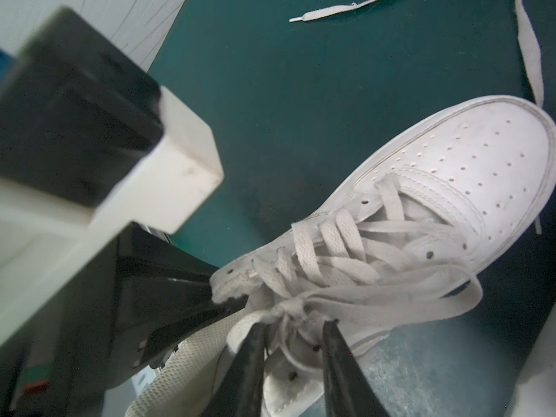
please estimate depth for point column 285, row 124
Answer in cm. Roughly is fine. 25cm
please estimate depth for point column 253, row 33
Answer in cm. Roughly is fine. 31cm
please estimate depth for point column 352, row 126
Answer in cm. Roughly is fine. 21cm
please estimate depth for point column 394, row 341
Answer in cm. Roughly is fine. 17cm
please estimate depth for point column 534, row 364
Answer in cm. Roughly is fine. 13cm
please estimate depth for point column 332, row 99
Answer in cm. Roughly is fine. 23cm
